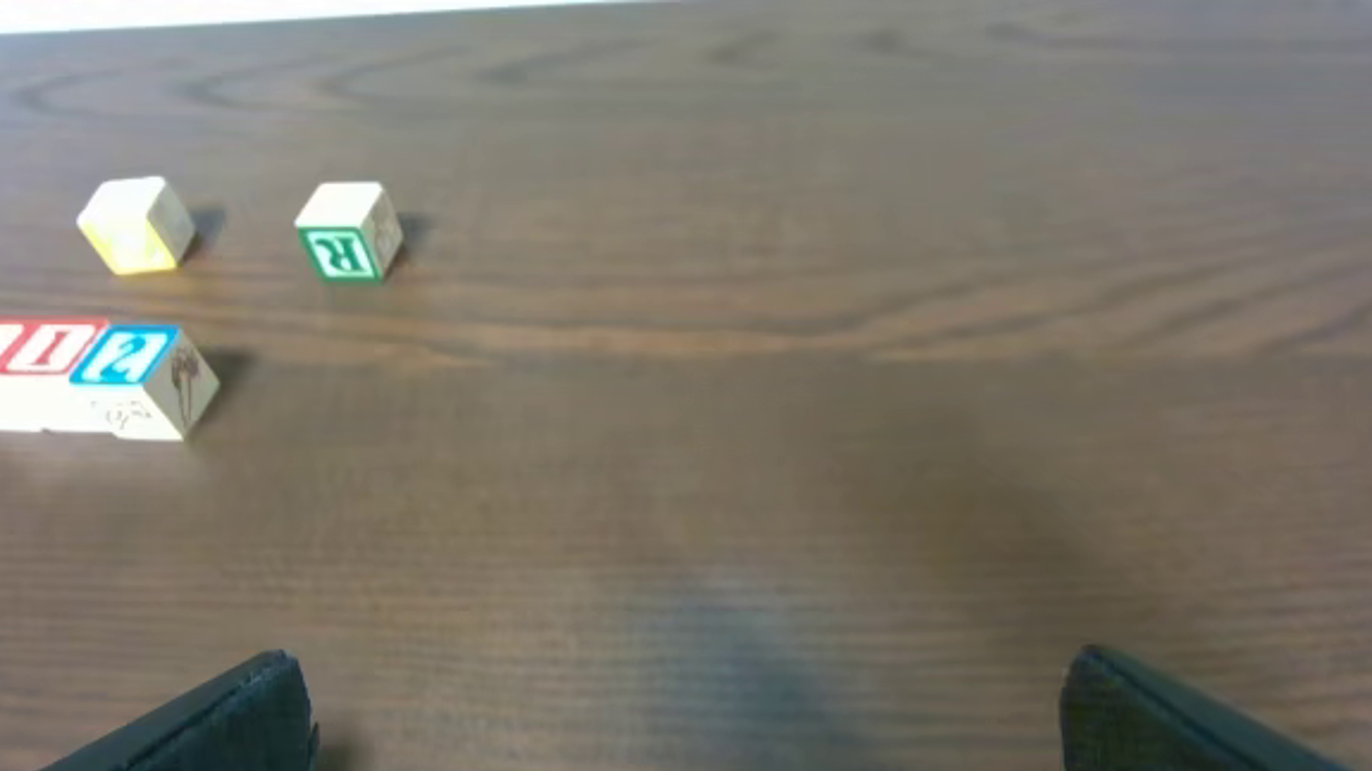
Would the blue-faced cube located at (141, 380) be in the half of this photo touching the neighbouring image if the neighbour went on the left? Return JSON. -> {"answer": "yes"}
Would the block located at (137, 218) have to move rightward in the picture to reach its centre? Return JSON. -> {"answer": "yes"}
After rotating the image 180 degrees, would the block located at (137, 218) be shown higher than the blue-faced cube located at (141, 380)? Return JSON. -> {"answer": "no"}
